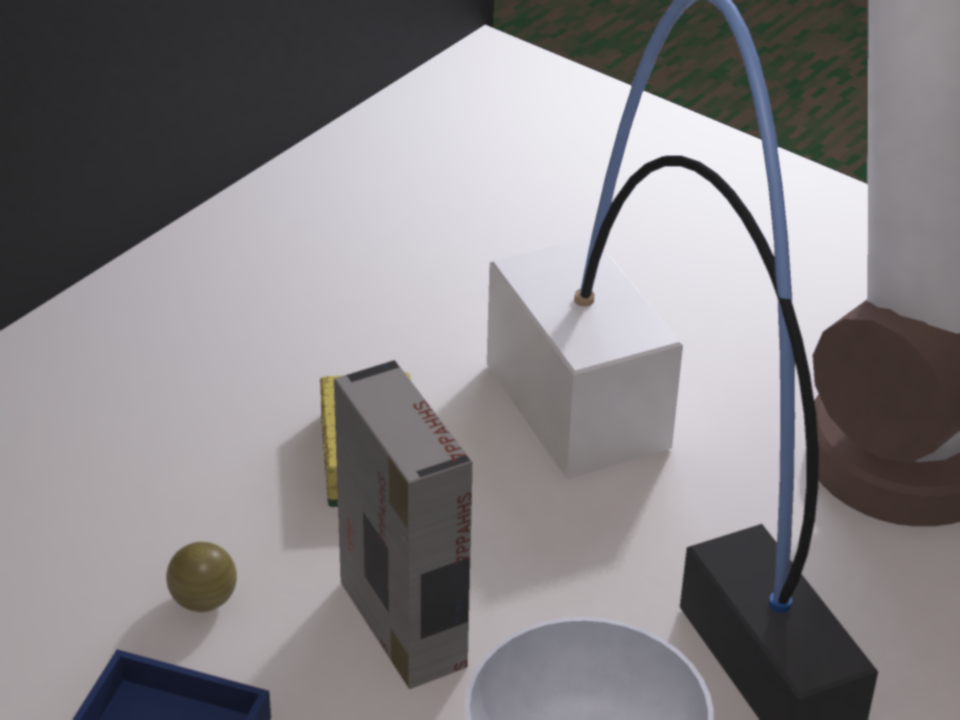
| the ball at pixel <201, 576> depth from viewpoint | 121 centimeters. |
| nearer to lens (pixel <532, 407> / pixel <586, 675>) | Pixel <586, 675>. |
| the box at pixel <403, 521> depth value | 111 centimeters. |
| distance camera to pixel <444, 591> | 115 centimeters. |
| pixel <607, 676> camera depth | 118 centimeters. |
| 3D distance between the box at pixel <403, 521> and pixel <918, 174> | 37 centimeters. |
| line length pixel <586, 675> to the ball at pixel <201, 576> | 24 centimeters. |
